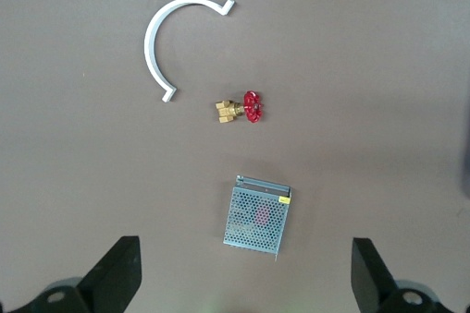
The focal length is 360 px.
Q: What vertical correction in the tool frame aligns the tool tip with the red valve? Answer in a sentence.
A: The up/down move of the end effector in its own frame that lines it up with the red valve is 5.4 cm up.
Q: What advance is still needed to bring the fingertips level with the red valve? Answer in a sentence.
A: The along-axis distance from the fingertips to the red valve works out to 41.8 cm.
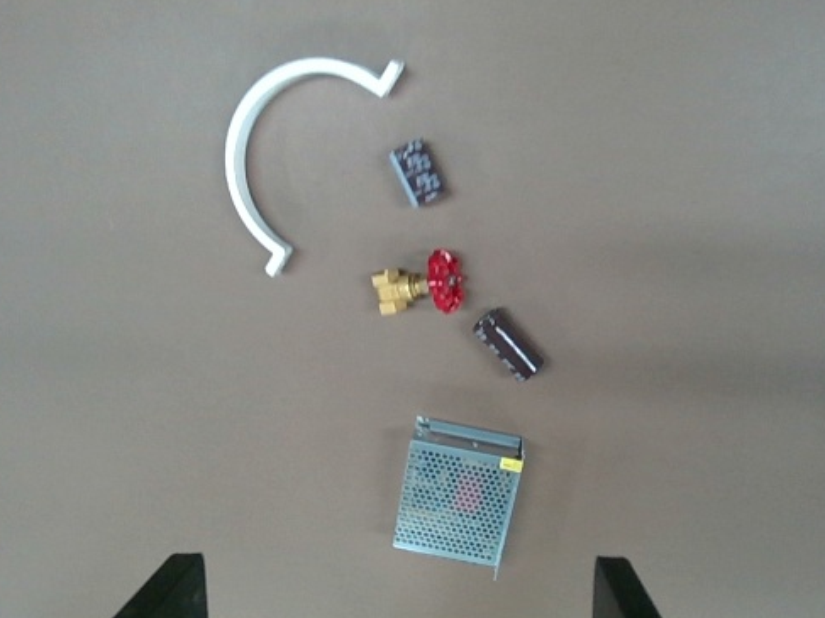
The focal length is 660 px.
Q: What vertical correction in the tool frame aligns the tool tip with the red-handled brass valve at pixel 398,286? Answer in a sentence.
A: The up/down move of the end effector in its own frame that lines it up with the red-handled brass valve at pixel 398,286 is 7.6 cm up.
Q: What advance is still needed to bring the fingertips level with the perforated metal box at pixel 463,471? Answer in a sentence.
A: The along-axis distance from the fingertips to the perforated metal box works out to 40.4 cm.
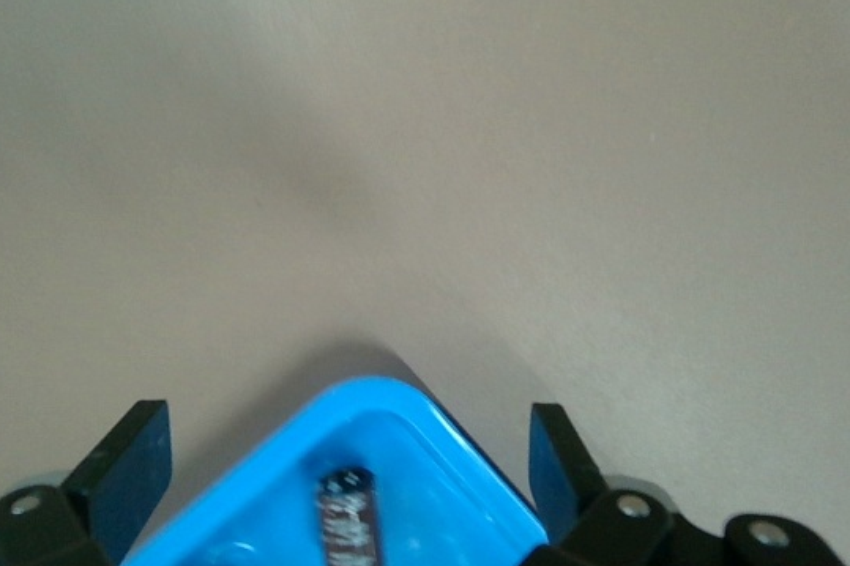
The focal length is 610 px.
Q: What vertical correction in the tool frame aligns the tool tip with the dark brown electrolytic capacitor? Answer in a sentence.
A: The up/down move of the end effector in its own frame that lines it up with the dark brown electrolytic capacitor is 7.2 cm down.
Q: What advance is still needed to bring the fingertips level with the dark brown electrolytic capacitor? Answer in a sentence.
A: The along-axis distance from the fingertips to the dark brown electrolytic capacitor works out to 9.2 cm.
